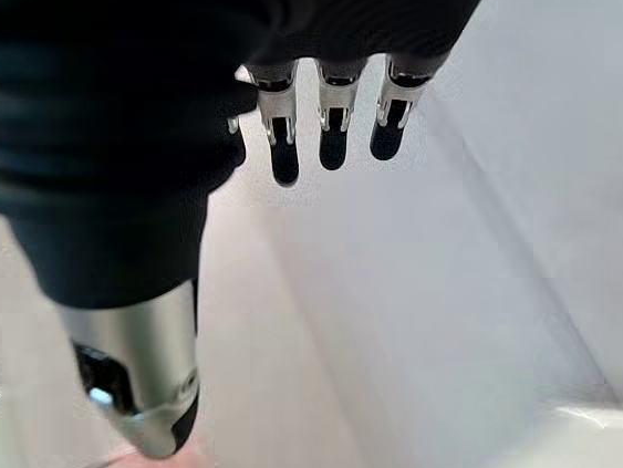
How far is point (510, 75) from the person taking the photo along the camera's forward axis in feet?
1.666

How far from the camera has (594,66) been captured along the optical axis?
42.7cm

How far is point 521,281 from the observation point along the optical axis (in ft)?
1.843

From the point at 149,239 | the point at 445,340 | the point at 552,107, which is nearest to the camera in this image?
the point at 149,239

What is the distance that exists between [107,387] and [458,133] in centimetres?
62.3

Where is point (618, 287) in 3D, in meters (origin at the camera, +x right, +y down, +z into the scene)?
(0.400, 0.070, 0.461)

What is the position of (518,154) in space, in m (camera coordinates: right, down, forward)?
(0.304, -0.117, 0.523)

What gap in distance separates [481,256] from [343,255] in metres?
0.309

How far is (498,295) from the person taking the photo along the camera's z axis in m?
0.597

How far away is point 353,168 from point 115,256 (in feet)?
2.340

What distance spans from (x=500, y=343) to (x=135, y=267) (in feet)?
2.230

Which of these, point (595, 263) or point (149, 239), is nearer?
point (149, 239)

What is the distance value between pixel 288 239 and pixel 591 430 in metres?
0.689

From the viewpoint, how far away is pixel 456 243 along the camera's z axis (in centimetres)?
63.1

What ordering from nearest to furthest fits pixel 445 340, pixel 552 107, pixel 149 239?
pixel 149 239 → pixel 552 107 → pixel 445 340

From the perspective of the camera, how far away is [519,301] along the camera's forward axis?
0.572 m

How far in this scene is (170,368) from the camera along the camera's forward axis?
0.080 meters

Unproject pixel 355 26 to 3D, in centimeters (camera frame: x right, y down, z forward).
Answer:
(1.0, -4.7, 8.1)

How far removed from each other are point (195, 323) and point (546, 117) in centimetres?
55.7

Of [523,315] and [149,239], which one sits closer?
[149,239]

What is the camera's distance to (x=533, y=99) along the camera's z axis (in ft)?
1.605

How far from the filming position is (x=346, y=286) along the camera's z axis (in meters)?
0.839

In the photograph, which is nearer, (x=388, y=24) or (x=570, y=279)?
(x=388, y=24)
